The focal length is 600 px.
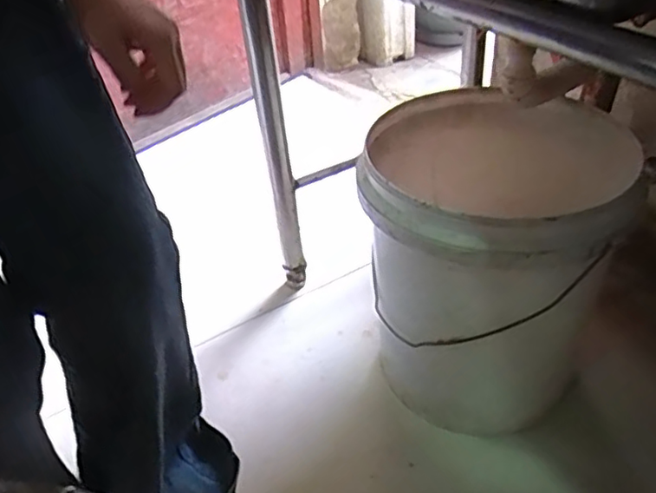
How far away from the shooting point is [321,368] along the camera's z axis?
909 millimetres

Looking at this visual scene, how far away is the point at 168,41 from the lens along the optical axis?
449 millimetres

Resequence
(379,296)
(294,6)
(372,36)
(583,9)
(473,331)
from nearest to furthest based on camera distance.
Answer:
(583,9) < (473,331) < (379,296) < (294,6) < (372,36)

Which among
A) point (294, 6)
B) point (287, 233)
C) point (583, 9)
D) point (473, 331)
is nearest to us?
point (583, 9)

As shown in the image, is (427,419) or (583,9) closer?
(583,9)

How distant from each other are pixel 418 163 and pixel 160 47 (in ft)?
1.375

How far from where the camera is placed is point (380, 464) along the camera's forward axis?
2.594ft

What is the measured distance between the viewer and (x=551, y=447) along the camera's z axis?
2.627 ft

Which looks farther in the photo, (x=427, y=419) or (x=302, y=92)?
(x=302, y=92)

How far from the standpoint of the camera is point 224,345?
0.968 m

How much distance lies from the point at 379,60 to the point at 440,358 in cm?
134.4

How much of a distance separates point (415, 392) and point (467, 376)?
0.352 feet

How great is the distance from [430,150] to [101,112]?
452 millimetres

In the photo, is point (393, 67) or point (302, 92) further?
point (393, 67)

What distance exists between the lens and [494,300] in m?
0.623

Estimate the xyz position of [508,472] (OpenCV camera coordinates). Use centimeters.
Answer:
(23.6, 29.6, 78.2)

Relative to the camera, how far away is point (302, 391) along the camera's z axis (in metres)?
0.884

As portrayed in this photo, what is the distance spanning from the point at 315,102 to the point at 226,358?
3.126 ft

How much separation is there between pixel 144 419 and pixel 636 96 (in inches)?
31.50

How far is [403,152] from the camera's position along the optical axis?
79.1 cm

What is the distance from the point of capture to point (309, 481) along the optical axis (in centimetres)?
78.8

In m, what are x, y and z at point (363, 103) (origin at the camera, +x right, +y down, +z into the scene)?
(0.098, -0.392, 1.652)

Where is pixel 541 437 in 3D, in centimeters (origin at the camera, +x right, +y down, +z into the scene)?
(29.0, 26.0, 81.1)
